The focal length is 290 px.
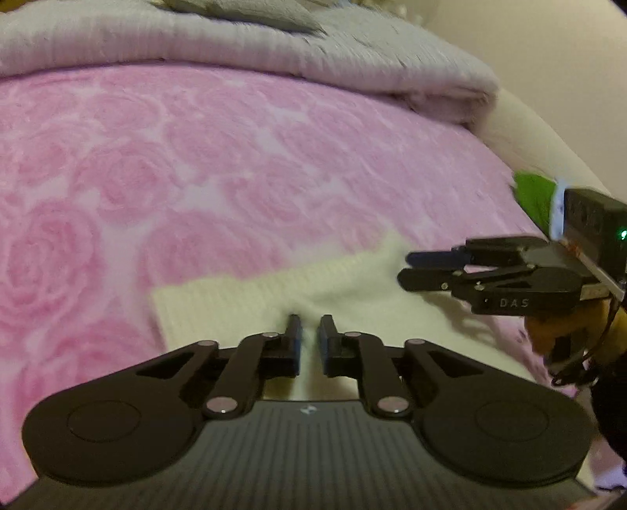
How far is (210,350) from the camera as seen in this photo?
8.8cm

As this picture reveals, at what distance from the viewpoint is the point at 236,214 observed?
24.5 centimetres

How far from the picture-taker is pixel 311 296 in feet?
0.619

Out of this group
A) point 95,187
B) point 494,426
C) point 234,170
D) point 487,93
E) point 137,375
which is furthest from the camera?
point 487,93

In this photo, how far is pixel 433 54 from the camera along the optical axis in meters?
0.700

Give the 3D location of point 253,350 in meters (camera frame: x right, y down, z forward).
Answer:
(-0.019, 0.031, 0.092)

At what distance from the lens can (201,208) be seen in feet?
0.771

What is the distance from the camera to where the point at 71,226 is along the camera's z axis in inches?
6.71

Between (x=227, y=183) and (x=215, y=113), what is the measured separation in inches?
6.47

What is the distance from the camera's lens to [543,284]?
16.5cm

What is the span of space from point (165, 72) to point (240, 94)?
0.154 metres

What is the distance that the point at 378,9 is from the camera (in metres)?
1.349

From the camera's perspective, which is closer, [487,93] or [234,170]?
[234,170]

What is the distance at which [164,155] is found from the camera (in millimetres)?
267

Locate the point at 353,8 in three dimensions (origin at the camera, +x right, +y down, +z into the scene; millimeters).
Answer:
(181, -1074, 935)

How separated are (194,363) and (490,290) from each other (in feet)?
0.635

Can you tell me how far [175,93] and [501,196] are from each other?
74.5 cm

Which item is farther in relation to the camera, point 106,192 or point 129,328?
point 106,192

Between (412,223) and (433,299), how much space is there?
5.22 inches

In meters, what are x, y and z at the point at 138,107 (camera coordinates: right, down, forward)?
(-0.233, -0.198, 0.308)

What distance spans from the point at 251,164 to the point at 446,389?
0.980 ft

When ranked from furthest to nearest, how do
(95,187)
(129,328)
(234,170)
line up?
(234,170), (95,187), (129,328)

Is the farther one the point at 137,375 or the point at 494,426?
the point at 137,375
